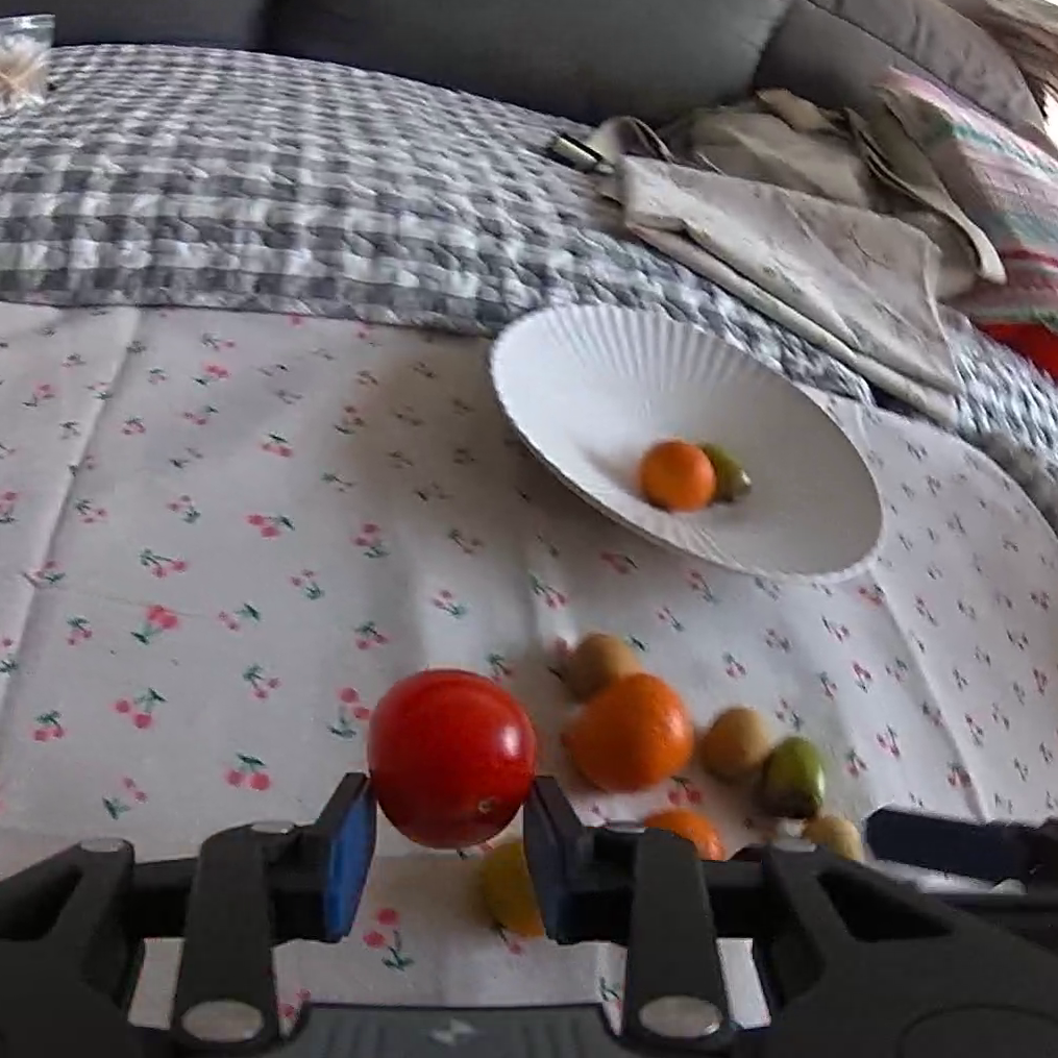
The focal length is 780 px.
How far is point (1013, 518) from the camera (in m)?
0.437
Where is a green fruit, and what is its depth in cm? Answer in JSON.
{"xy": [793, 777], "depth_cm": 26.0}
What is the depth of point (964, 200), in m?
0.576
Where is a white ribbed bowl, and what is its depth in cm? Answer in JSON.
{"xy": [591, 382], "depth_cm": 40.5}
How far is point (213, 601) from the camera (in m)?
0.279
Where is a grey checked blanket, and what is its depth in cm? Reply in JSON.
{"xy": [226, 179], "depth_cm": 39.4}
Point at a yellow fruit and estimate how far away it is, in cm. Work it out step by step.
Pixel: (735, 744)
Edges: (715, 776), (758, 712)
Apparent size = sqrt((758 - 715)^2 + (776 - 712)^2) = 77 px
Physical size ≈ 2.8 cm
Depth = focal length * physical size / apparent size = 780 * 2.8 / 77 = 28.4 cm
